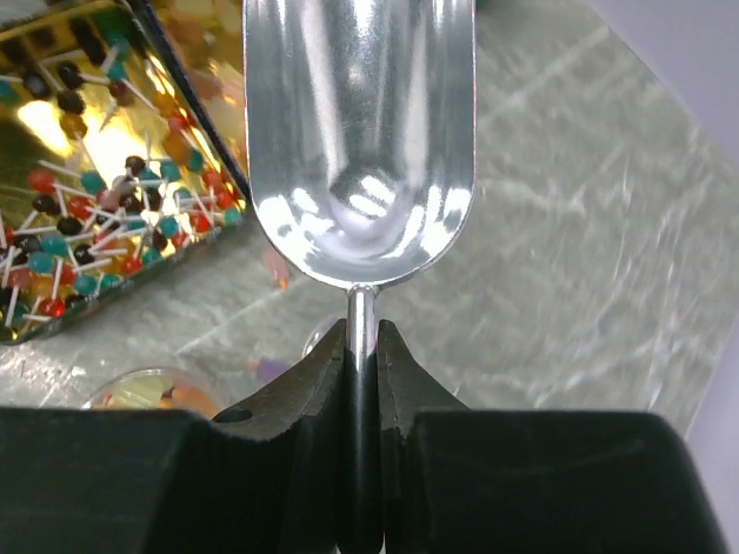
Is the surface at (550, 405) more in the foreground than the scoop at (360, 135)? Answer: no
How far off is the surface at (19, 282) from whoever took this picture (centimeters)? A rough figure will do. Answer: It's about 30 cm away.
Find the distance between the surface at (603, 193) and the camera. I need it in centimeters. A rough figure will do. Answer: About 47 cm.
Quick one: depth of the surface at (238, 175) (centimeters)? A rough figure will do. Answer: I'd say 31 cm.
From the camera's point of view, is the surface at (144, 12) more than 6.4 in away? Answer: yes
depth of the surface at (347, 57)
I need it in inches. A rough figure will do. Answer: 5 in or so.
